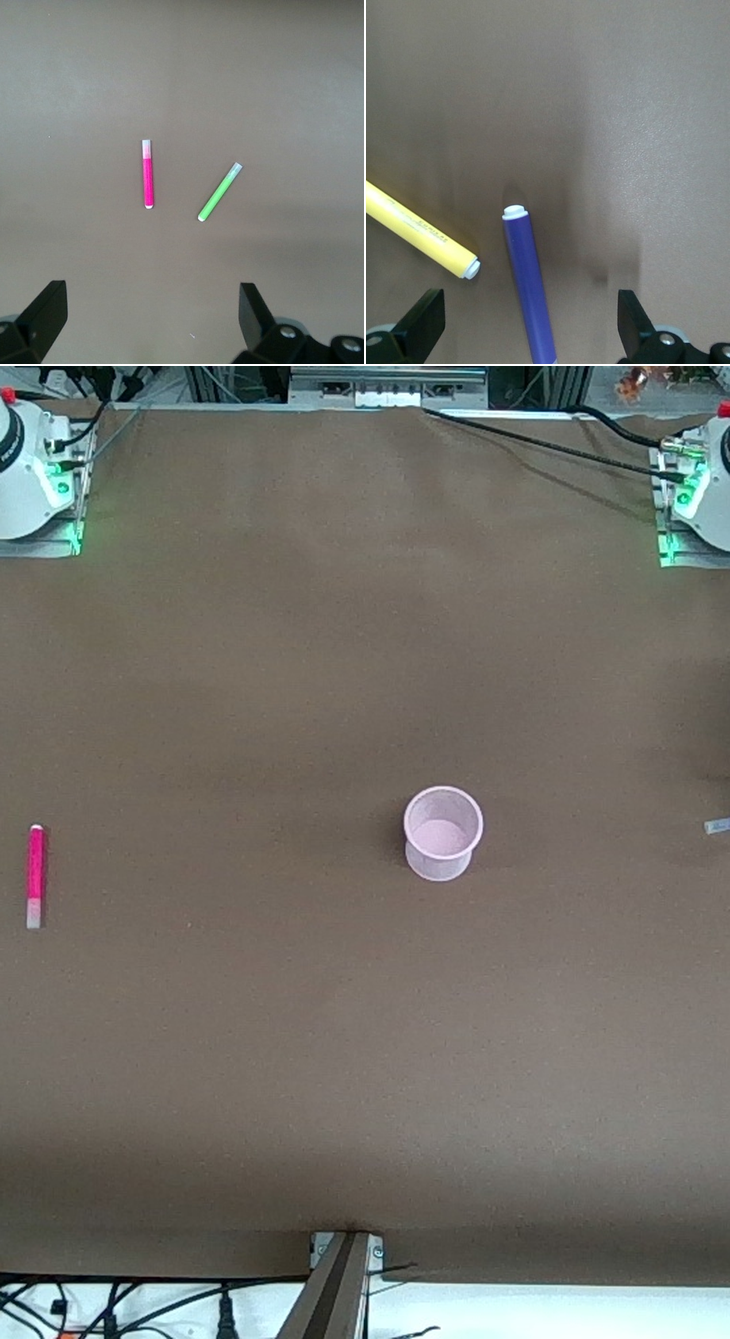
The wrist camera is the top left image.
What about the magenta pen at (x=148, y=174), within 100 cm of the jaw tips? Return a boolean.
True
